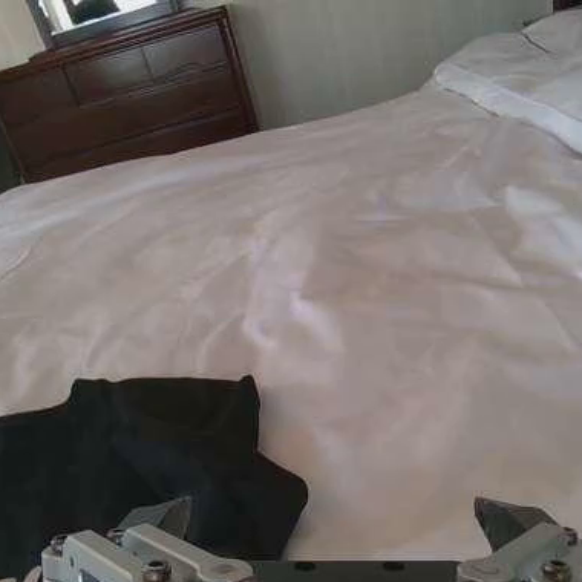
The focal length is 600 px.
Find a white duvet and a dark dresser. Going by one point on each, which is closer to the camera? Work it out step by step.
White duvet: pixel (467, 310), depth ≈ 51.5 cm
Dark dresser: pixel (153, 88), depth ≈ 263.9 cm
Compare the depths: 51.5 < 263.9
Closer: white duvet
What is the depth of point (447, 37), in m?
3.018
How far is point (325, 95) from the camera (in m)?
3.135
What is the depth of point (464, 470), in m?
0.371
